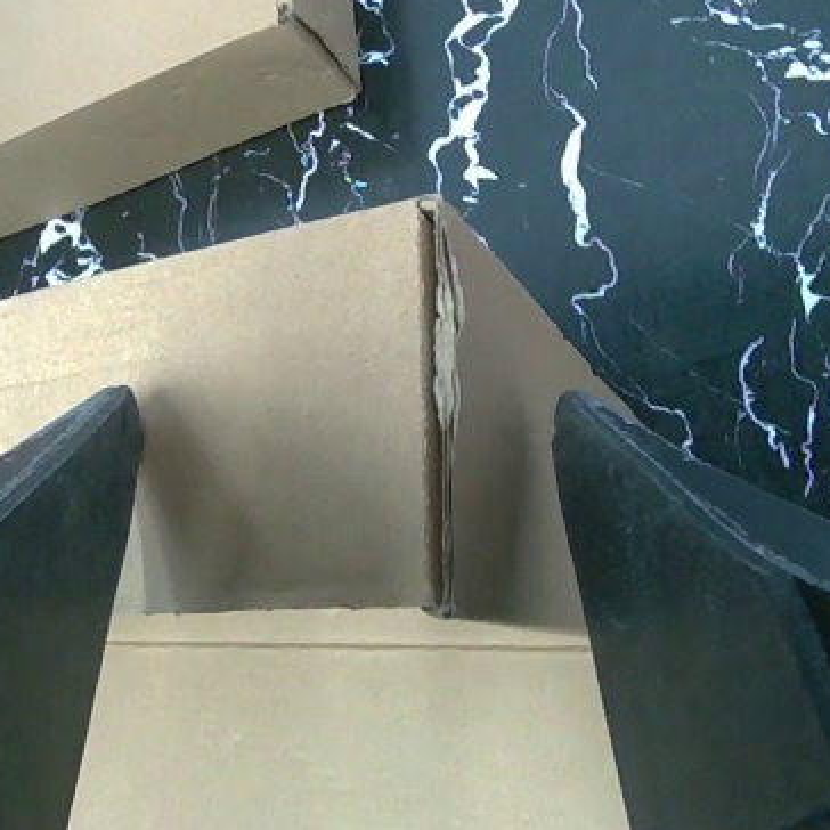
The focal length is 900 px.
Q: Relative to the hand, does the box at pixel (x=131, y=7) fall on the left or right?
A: left
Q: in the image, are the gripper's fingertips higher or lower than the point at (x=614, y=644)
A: higher
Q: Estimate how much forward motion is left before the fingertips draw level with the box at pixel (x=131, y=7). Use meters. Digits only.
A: 0.261
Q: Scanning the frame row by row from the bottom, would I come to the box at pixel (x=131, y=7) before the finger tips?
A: no
